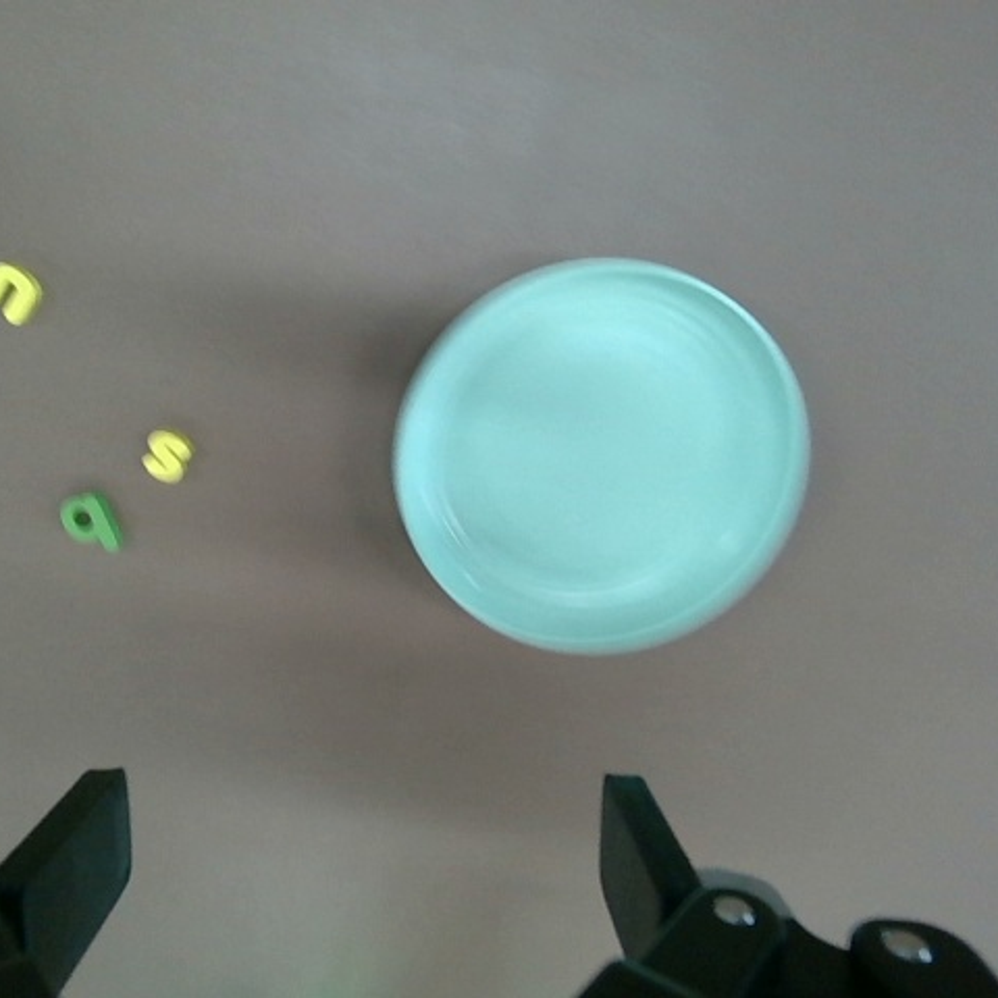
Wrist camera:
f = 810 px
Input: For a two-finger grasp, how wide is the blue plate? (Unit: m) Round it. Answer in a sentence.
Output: It's about 0.20 m across.
